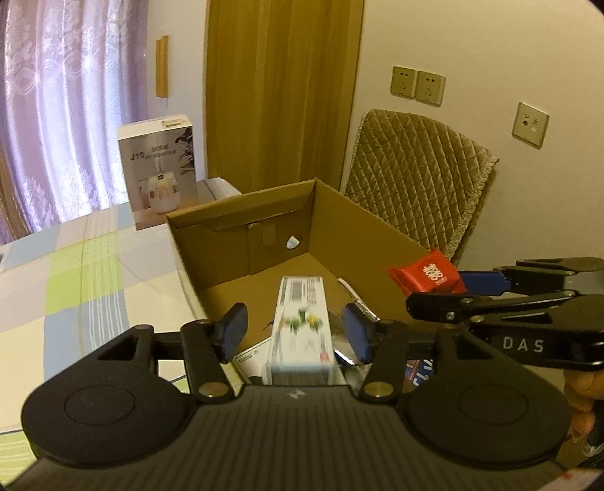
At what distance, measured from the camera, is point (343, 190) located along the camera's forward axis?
973 millimetres

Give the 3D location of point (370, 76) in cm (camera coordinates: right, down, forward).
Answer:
(19.6, -52.6, 75.4)

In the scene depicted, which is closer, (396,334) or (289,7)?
(396,334)

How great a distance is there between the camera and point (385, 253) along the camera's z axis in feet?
1.071

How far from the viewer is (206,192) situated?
588mm

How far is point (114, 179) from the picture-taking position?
1.069m

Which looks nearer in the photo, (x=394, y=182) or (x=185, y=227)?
(x=185, y=227)

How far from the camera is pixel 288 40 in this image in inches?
22.76

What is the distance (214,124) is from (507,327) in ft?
2.134

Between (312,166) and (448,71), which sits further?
(312,166)

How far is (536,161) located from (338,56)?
0.616 meters

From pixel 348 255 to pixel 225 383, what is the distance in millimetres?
330

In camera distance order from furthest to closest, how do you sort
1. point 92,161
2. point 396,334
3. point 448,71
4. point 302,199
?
point 92,161 → point 448,71 → point 302,199 → point 396,334

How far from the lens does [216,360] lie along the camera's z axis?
75 millimetres

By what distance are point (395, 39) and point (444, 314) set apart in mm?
830

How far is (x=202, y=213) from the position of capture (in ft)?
0.988

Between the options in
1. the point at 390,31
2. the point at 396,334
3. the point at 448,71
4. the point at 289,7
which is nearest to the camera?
the point at 396,334

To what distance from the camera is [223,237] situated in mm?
341

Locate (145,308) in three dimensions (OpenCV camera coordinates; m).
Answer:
(-0.209, 0.080, 0.322)

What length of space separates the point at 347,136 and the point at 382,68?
0.868 ft

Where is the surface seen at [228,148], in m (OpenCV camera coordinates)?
(-0.188, -0.236, 0.639)

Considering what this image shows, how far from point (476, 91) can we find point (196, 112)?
694 mm

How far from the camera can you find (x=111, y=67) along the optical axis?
0.802 m
